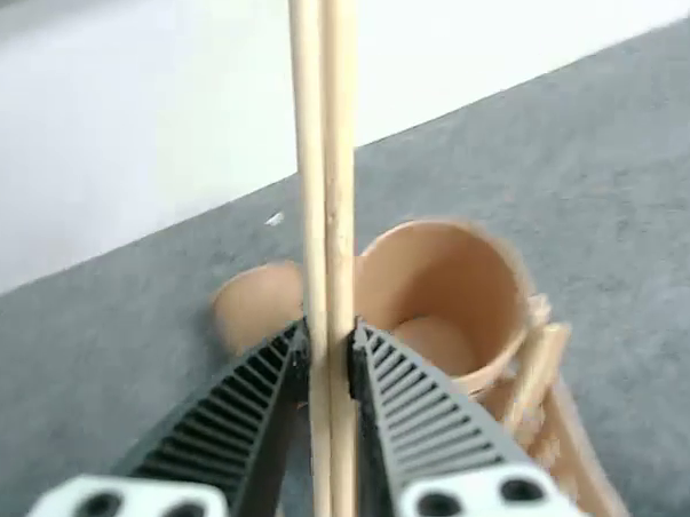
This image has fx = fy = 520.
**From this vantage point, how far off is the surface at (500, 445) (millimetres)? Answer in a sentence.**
The z-distance from the camera to the surface at (500, 445) is 85 millimetres.

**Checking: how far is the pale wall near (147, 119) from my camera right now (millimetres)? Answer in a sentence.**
From the lens, the pale wall near (147, 119) is about 413 millimetres away.

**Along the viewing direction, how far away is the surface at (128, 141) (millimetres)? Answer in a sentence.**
The distance between the lens and the surface at (128, 141) is 420 millimetres.

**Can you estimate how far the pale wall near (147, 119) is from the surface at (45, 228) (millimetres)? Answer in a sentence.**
The vector from the surface at (45, 228) to the pale wall near (147, 119) has a length of 137 millimetres.

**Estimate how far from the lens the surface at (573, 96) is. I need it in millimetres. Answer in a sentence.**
The distance from the camera to the surface at (573, 96) is 519 millimetres.

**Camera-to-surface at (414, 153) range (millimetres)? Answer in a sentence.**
The distance between the lens and the surface at (414, 153) is 506 millimetres.

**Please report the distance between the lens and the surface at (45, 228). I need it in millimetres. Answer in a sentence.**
The distance between the lens and the surface at (45, 228) is 448 millimetres.

